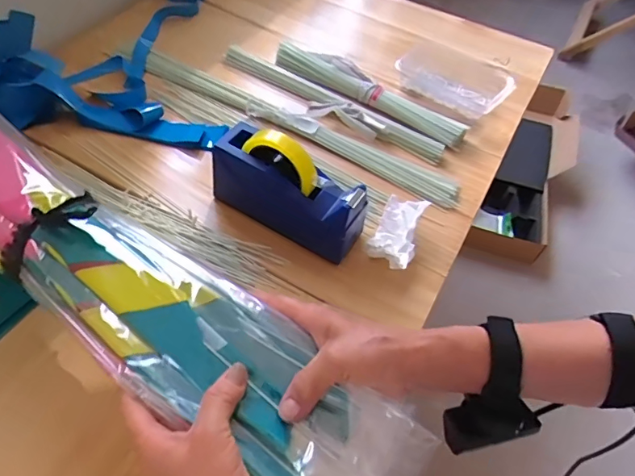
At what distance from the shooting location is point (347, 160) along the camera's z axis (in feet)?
2.420

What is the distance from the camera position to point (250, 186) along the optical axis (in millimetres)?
593

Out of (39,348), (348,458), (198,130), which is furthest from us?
(198,130)

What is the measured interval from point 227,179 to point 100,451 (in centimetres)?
34.2

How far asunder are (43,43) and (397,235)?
69.9 centimetres

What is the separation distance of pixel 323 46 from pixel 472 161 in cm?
39.3

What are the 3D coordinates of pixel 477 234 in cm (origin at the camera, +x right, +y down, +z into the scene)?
(40.1, -0.9, 123.7)

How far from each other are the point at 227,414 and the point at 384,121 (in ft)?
1.834

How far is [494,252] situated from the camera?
1.265 m

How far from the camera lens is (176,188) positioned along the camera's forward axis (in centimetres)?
66.4

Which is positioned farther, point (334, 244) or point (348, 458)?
point (334, 244)

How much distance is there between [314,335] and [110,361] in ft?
0.552

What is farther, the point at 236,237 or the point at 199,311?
the point at 236,237

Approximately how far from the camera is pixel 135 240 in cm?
43.7

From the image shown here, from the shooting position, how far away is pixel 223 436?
32.1 cm

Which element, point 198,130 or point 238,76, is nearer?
point 198,130

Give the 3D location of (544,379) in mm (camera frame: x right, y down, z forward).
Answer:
(172, 108, 376)

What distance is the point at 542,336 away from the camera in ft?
1.261

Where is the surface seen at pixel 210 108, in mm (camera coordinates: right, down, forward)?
(-178, -215, 774)

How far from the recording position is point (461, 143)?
782 millimetres

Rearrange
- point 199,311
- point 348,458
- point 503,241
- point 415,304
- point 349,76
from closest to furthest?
1. point 348,458
2. point 199,311
3. point 415,304
4. point 349,76
5. point 503,241

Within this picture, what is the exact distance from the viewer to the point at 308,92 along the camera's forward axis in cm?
81.6

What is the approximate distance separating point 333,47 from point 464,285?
0.713 metres
